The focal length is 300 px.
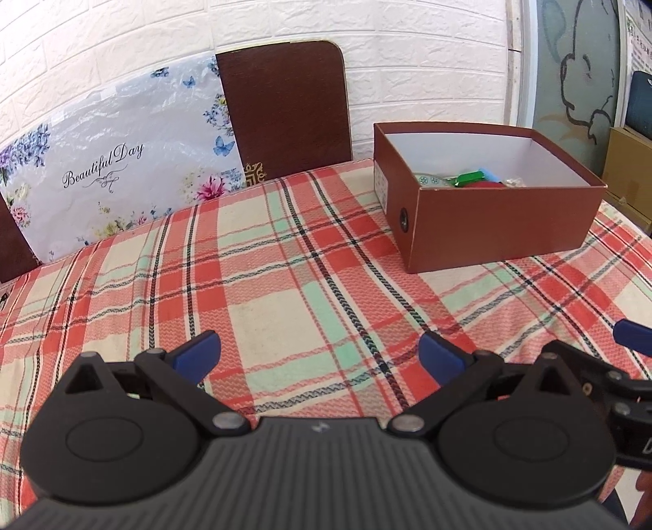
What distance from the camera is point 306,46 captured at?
1.289 feet

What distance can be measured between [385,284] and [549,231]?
20.6 cm

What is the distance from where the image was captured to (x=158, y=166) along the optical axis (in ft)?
1.388

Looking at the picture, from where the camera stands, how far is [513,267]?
0.950ft

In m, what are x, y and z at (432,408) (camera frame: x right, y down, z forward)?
(0.028, 0.035, 0.063)

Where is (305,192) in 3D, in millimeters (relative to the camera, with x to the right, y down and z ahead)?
(-18, -103, 440)

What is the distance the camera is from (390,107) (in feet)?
1.702

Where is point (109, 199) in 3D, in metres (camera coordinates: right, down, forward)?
(-0.349, -0.106, 0.418)

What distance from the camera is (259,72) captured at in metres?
0.397

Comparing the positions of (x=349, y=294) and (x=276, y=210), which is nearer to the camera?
(x=349, y=294)

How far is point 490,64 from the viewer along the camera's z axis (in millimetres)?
508

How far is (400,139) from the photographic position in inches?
14.44

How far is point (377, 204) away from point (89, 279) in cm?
41.9

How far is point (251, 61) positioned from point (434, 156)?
30.8 centimetres

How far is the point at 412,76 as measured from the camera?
19.27 inches

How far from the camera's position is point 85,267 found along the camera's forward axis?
0.364 m

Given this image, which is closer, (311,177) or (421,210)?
(421,210)

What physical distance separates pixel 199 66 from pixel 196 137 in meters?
0.114

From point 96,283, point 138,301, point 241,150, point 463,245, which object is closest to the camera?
point 463,245

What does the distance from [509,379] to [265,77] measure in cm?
48.1

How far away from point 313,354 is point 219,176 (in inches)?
13.94

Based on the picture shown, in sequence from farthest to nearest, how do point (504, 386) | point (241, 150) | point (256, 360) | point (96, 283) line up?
point (241, 150) → point (96, 283) → point (256, 360) → point (504, 386)

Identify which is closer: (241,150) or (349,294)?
(349,294)
